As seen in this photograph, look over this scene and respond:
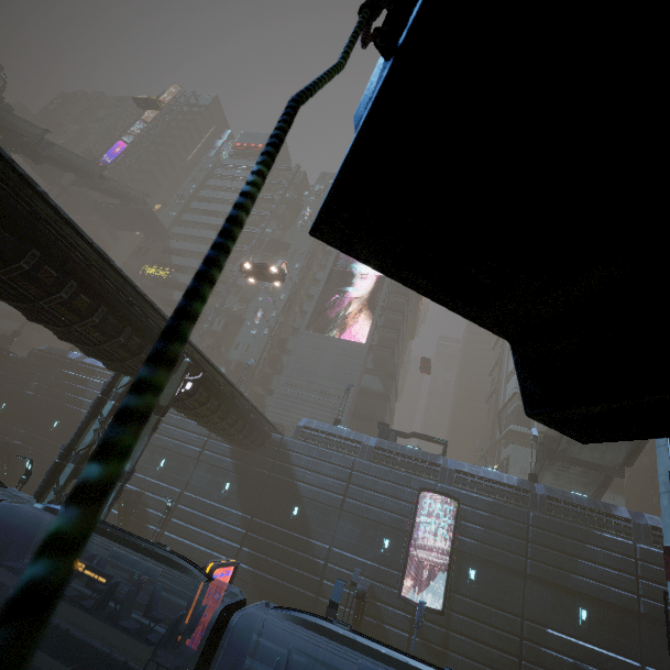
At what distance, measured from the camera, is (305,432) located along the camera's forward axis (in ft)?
93.4

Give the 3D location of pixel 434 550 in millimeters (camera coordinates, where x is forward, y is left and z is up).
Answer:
(22770, -6467, -14095)

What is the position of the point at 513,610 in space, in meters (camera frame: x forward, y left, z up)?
(20.71, -10.63, -16.41)

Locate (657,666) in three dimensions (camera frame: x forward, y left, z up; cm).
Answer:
(1870, -1744, -1793)

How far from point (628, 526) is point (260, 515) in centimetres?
2453

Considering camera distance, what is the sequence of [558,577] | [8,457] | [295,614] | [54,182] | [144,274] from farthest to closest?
[54,182]
[144,274]
[8,457]
[558,577]
[295,614]

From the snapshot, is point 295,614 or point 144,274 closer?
point 295,614

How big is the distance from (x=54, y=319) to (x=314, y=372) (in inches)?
1275

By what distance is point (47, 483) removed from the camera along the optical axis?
48.0 ft

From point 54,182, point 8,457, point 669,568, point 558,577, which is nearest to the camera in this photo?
point 669,568

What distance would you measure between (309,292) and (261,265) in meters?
20.9

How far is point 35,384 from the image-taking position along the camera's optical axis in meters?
33.8

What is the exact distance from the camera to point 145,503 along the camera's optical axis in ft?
87.6

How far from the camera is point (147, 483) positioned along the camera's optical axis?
90.0 ft

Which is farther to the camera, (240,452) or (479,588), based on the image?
(240,452)

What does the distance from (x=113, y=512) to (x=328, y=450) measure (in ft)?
55.5

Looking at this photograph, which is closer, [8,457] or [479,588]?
[479,588]

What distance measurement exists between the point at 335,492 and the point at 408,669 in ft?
58.5

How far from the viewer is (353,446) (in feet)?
90.0

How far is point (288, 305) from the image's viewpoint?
52768 mm

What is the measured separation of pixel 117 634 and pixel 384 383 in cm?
3743

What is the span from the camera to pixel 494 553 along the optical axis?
22055 millimetres

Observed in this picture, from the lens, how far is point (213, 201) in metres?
60.7
